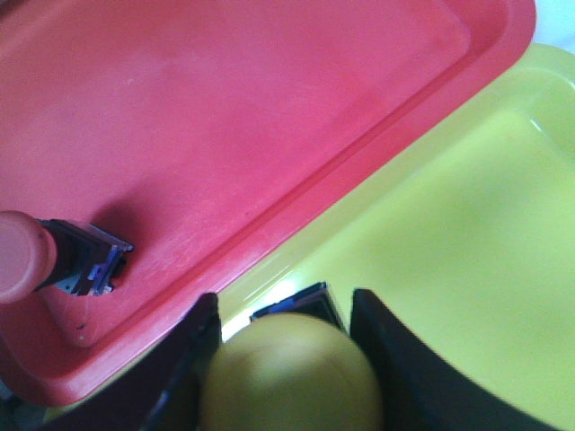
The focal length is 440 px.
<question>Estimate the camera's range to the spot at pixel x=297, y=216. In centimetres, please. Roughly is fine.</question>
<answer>22 cm</answer>
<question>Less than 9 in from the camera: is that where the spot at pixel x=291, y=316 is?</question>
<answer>yes</answer>
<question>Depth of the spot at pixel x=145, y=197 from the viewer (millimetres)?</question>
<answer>259 mm</answer>
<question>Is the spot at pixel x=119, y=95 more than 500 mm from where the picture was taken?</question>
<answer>no</answer>
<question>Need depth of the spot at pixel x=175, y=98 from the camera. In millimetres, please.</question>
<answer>266 mm</answer>
